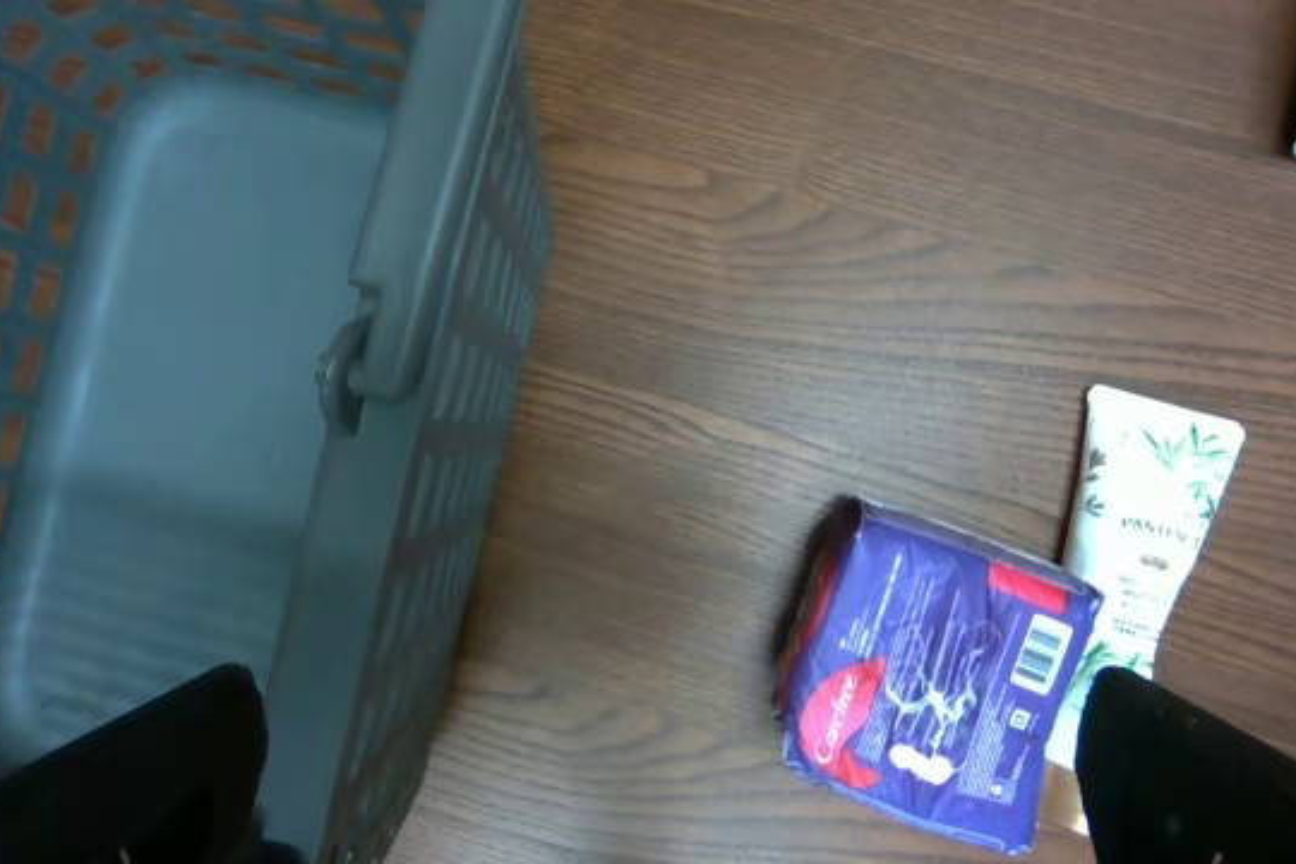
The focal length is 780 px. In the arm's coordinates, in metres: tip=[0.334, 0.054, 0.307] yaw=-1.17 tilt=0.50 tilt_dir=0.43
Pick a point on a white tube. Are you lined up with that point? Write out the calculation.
White tube: at (1160, 457)
Going straight down, the gripper lands at: (666, 528)
Offset right in the image: about 0.244 m
Offset up in the image: about 0.040 m
Image right, in the arm's axes = (cos(yaw), sin(yaw)) = (cos(-1.17), sin(-1.17)) = (0.390, -0.921)
Image up, in the arm's axes = (-sin(yaw), cos(yaw)) = (0.921, 0.390)
Move = offset right * image right + offset up * image up = 0.244 * (0.390, -0.921) + 0.040 * (0.921, 0.390) = (0.132, -0.209) m
New position = tip + move = (0.334, 0.054) + (0.132, -0.209) = (0.466, -0.155) m
Length of the move = sqrt(0.132^2 + (-0.209)^2) = 0.247 m
Lined up (within 0.02 m)? 0.247 >= 0.02, so no
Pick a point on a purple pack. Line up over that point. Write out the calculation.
Purple pack: at (946, 622)
Going straight down, the gripper lands at: (666, 528)
Offset right in the image: about 0.126 m
Offset up in the image: about -0.036 m
Image right, in the arm's axes = (cos(yaw), sin(yaw)) = (cos(-1.17), sin(-1.17)) = (0.390, -0.921)
Image up, in the arm's axes = (-sin(yaw), cos(yaw)) = (0.921, 0.390)
Move = offset right * image right + offset up * image up = 0.126 * (0.390, -0.921) + (-0.036) * (0.921, 0.390) = (0.016, -0.130) m
New position = tip + move = (0.334, 0.054) + (0.016, -0.130) = (0.350, -0.076) m
Length of the move = sqrt(0.016^2 + (-0.130)^2) = 0.131 m
Already lined up (within 0.02 m)? 0.131 >= 0.02, so no
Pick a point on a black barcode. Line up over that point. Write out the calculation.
Black barcode: at (1047, 639)
Going straight down, the gripper lands at: (666, 528)
Offset right in the image: about 0.173 m
Offset up in the image: about -0.044 m
Image right, in the arm's axes = (cos(yaw), sin(yaw)) = (cos(-1.17), sin(-1.17)) = (0.390, -0.921)
Image up, in the arm's axes = (-sin(yaw), cos(yaw)) = (0.921, 0.390)
Move = offset right * image right + offset up * image up = 0.173 * (0.390, -0.921) + (-0.044) * (0.921, 0.390) = (0.027, -0.176) m
New position = tip + move = (0.334, 0.054) + (0.027, -0.176) = (0.361, -0.122) m
Length of the move = sqrt(0.027^2 + (-0.176)^2) = 0.178 m
Already lined up (within 0.02 m)? 0.178 >= 0.02, so no
